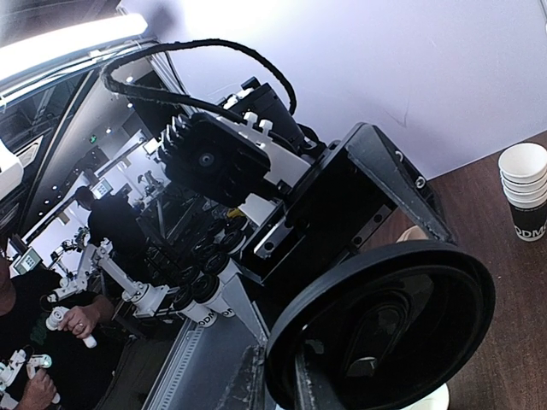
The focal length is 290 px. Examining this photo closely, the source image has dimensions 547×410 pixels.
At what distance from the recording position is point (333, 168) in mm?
154

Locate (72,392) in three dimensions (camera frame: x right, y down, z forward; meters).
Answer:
(-0.676, 0.623, 0.642)

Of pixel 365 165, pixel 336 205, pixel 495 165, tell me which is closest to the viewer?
pixel 365 165

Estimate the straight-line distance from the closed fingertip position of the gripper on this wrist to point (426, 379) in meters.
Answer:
0.073

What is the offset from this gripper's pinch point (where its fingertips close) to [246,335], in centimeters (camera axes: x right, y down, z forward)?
(-7.8, 26.8, 56.4)

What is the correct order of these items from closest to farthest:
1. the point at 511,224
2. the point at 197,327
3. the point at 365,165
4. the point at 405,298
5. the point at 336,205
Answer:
the point at 405,298, the point at 365,165, the point at 336,205, the point at 511,224, the point at 197,327

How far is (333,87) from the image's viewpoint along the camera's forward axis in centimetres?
68.9

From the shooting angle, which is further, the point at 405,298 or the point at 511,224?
the point at 511,224

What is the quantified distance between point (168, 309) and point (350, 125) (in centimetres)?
84.7

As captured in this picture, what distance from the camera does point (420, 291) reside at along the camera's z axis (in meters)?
0.099

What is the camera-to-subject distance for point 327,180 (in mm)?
156

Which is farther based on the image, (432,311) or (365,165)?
(365,165)

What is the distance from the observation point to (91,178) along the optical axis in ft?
10.928

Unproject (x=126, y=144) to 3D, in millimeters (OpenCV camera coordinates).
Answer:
(-2185, -843, 3762)

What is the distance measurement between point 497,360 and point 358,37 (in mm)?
700

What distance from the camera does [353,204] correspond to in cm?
16.7

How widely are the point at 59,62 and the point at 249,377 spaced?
65.4 centimetres

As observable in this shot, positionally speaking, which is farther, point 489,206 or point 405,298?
point 489,206

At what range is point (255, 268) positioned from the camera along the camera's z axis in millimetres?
185

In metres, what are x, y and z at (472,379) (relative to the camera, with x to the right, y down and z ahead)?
(0.274, 0.249, 0.291)

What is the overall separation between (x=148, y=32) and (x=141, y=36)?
0.140 ft

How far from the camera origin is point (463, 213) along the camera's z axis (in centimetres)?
54.2

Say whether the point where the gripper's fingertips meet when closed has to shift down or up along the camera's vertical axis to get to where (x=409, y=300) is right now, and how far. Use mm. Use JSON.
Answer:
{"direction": "up", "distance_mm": 18}

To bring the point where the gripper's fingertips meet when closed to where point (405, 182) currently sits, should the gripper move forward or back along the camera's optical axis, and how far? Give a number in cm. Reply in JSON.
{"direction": "forward", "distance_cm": 1.8}

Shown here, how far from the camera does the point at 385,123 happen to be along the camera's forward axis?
70.6 cm

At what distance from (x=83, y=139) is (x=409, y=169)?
15.010 feet

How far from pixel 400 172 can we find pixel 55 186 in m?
5.132
